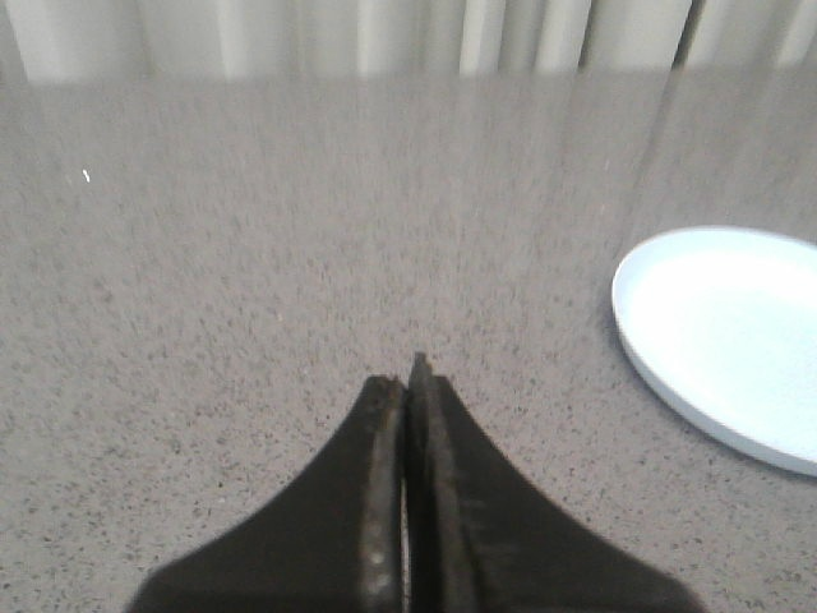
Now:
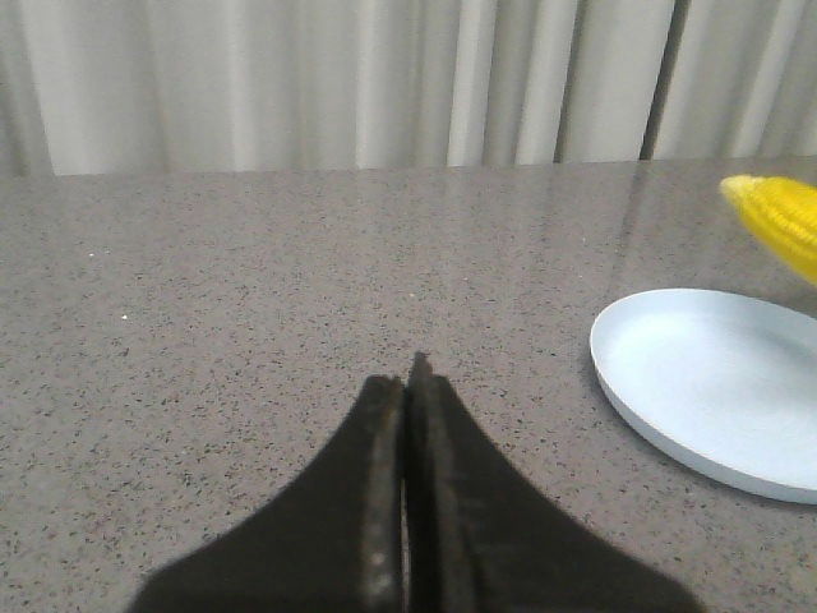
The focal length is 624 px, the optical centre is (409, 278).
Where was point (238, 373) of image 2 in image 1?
[230, 323]
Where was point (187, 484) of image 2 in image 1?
[176, 452]
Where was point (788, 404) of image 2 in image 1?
out of view
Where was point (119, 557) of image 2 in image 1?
[104, 535]
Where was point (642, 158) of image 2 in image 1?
[676, 66]
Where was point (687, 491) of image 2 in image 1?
[710, 462]
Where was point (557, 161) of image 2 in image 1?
[581, 67]
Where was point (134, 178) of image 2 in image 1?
[115, 85]
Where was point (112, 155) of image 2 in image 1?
[89, 58]
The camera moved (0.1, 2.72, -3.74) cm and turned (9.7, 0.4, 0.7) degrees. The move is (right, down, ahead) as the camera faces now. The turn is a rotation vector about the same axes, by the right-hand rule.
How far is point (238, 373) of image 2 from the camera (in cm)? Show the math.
Match in image 1: (230, 323)
Lens distortion: small
With the camera's turn undone = (230, 323) rotated by (-9.7, -0.4, -0.7) degrees = (222, 434)
Shift in y = 434 - 373 = 61 px
Pixels from centre = 434 - 278 = 156 px
Depth = (focal length * move down - pixels from centre * move ahead) / shift = (624 * 2.72 - 156 * (-3.74)) / 61 = (1697.28 - (-583.44)) / 61 = 2280.72 / 61 = 37.4 cm
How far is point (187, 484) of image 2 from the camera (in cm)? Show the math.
Match in image 1: (176, 452)
Lens distortion: small
With the camera's turn undone = (176, 452) rotated by (-9.7, -0.4, -0.7) degrees = (158, 577)
Shift in y = 577 - 484 = 93 px
Pixels from centre = 577 - 278 = 299 px
Depth = (focal length * move down - pixels from centre * move ahead) / shift = (624 * 2.72 - 299 * (-3.74)) / 93 = (1697.28 - (-1118.26)) / 93 = 2815.54 / 93 = 30.3 cm
